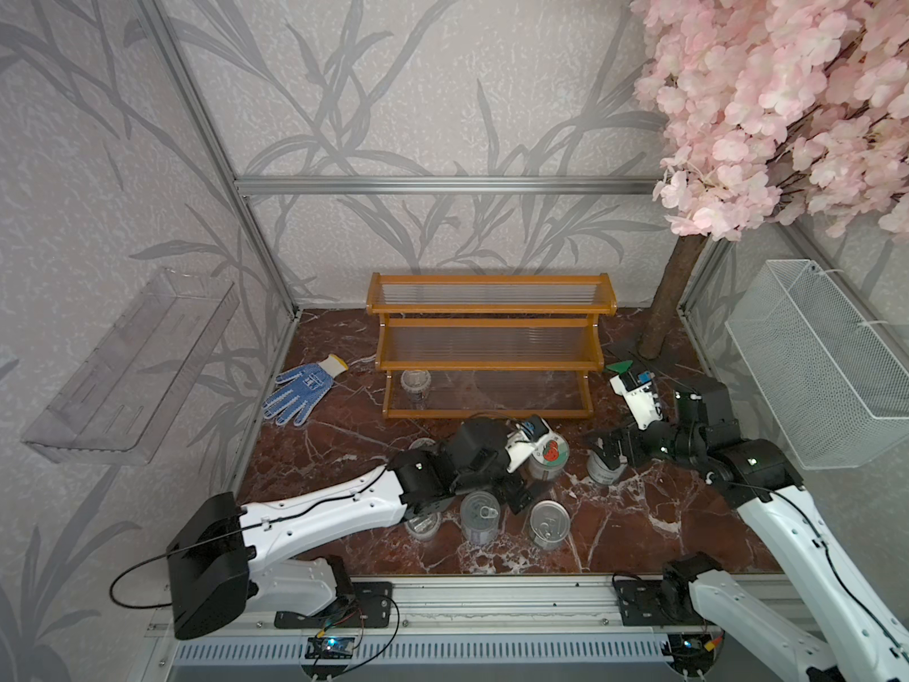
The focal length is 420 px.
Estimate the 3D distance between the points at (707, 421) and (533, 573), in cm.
46.2
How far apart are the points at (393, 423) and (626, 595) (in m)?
0.585
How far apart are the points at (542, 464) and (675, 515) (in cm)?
29.5
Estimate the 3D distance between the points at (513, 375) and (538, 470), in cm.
28.8
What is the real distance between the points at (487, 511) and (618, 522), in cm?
27.8
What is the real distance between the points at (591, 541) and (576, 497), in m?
0.088
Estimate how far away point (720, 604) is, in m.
0.588
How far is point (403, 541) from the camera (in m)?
0.821
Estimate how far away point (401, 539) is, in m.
0.827
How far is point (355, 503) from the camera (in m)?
0.491
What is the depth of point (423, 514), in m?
0.550
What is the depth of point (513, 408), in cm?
101.4
